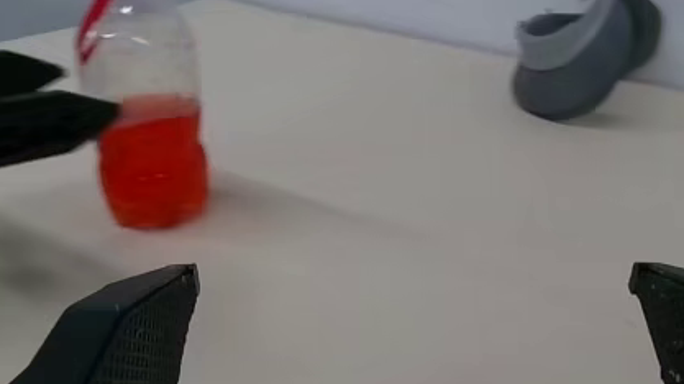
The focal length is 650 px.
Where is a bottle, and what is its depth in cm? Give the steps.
Position in the image: (138, 63)
Endpoints: (81, 79), (197, 66)
Size in pixels = √((197 − 81)² + (79 − 66)²) = 117 px
Physical size ≈ 5.9 cm
Depth = focal length × physical size / size in pixels = 650 × 5.9 / 117 = 32.8 cm
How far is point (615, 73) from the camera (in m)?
0.47
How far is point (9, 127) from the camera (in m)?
0.27
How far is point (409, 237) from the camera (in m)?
0.35
